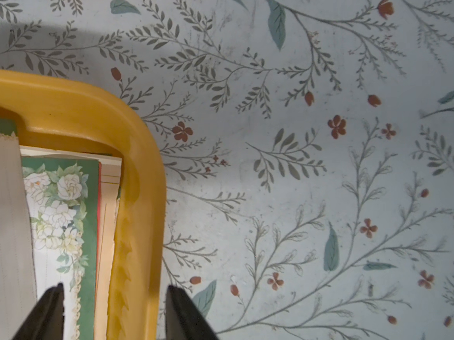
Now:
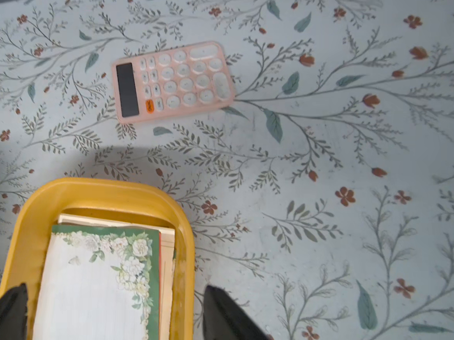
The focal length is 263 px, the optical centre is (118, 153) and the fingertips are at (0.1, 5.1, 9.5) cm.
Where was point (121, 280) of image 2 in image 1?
[39, 236]
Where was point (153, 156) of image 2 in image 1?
[109, 48]
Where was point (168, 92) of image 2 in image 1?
out of view
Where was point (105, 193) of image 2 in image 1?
[21, 101]
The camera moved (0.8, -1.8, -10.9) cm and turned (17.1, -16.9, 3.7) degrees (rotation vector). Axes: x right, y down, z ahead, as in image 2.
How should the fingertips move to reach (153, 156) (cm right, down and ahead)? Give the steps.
Same point in image 1: (109, 48)
Lens distortion: small
Corrected for the turn = (109, 48) rotated by (-17.1, 16.9, -3.7) degrees = (182, 128)
Disparity in x = 182 - 153 = 29 px
Pixels from centre = 182 - 118 = 64 px
Depth = (focal length * move right - pixels from centre * move ahead) / disparity = (263 * 0.8 - 64 * (-10.9)) / 29 = (210.4 - (-697.6)) / 29 = 908 / 29 = 31.3 cm
Right of the camera = (x - centre x) * depth / focal length = (153 - 118) * 31.3 / 263 = 4.2 cm
Down from the camera = (y - centre y) * depth / focal length = (156 - 153) * 31.3 / 263 = 0.4 cm
Offset = (right, down, depth) - fingertips = (4.2, 0.4, 31.3) - (0.1, 5.1, 9.5) = (4.1, -4.7, 21.8) cm
Would the fingertips close on that exact spot? no
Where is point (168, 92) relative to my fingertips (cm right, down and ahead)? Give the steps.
Same point in image 1: out of view, so can't triangulate
Depth by eye ~ 32.1 cm
Right of the camera ~ 6.1 cm
Down from the camera ~ -7.0 cm
Offset = (right, down, depth) - fingertips = (6.1, -7.0, 32.1) - (0.1, 5.1, 9.5) = (6.0, -12.1, 22.6) cm
Would the fingertips close on that exact spot? no
